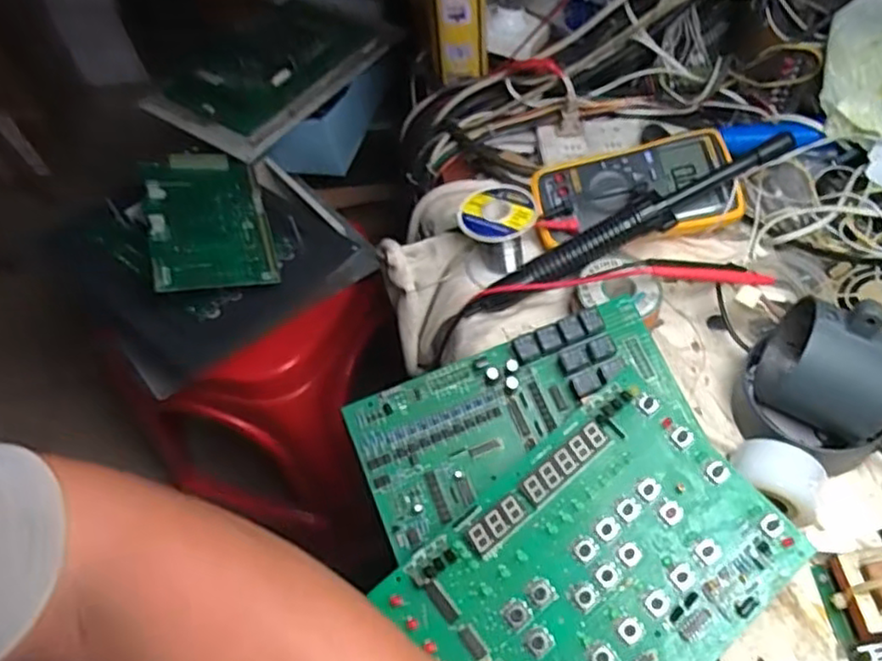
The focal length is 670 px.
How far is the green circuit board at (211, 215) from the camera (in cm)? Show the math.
Opposite edges: (208, 153), (208, 291)
Physical size ≈ 15.3 cm
Size in pixels = 291 - 153 = 138 px
Distance from the camera = focal length · physical size / size in pixels = 670 · 15.3 / 138 = 74.3 cm
